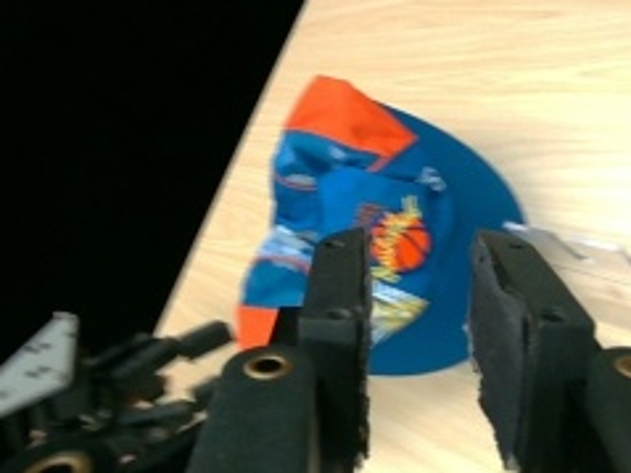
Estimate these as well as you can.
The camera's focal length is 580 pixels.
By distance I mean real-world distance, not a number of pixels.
Question: Estimate the distance that separates pixel x=254, y=3 and pixel x=43, y=408.
Answer: 1233 millimeters.

Question: Tell me how far into the scene the point at x=339, y=188 sits, measured from the camera.
Answer: 297 millimeters.

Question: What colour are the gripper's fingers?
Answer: Black or very dark grey

Question: From this vantage point, how far off is pixel x=627, y=136?
Answer: 361 millimeters.

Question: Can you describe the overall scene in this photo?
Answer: Two dark gripper fingers reach in from the bottom of the view over a pale wood-grain surface. Beyond them lies a colourful fabric item together with a round-edged blue shape, with something clear or silvery off to the right. The area to the upper left is black.

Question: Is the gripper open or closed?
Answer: Open

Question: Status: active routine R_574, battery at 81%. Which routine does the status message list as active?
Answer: The active routine is R_574.

Question: Please give distance of the point at x=339, y=188 from pixel x=590, y=101.
Answer: 214 millimeters.

